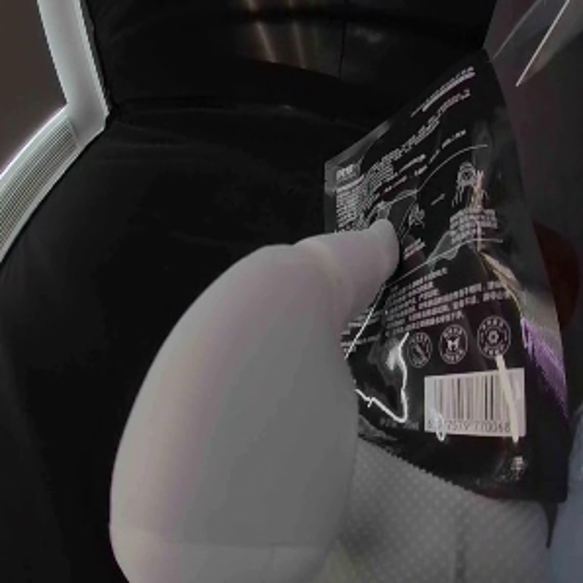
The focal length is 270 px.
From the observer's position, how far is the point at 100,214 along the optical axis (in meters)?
0.841

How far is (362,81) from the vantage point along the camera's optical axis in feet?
2.715

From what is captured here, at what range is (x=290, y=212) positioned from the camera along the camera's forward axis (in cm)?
82.2

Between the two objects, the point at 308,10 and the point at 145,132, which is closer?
the point at 308,10

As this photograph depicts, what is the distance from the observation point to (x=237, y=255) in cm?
74.9

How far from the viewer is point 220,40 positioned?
2.645 ft

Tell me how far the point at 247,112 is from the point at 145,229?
1.783 feet

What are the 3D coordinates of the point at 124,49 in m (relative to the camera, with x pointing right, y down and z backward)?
(-0.722, -0.818, -0.834)

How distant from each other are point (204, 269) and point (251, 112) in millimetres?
592

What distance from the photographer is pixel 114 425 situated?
1.727 ft

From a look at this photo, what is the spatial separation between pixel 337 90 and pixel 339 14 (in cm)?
23.4

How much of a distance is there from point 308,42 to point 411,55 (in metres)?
0.356

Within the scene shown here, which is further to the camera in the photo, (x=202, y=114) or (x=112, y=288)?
(x=202, y=114)

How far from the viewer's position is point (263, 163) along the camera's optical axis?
933 millimetres

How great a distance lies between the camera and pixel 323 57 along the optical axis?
0.803 meters

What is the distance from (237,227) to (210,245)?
93 millimetres

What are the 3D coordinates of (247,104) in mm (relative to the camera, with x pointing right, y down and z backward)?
(-188, -611, -987)

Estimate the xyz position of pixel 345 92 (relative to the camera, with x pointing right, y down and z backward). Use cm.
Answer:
(19.0, -59.8, -87.9)

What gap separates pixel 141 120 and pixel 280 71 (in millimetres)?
695

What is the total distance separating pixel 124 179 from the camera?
0.924 m
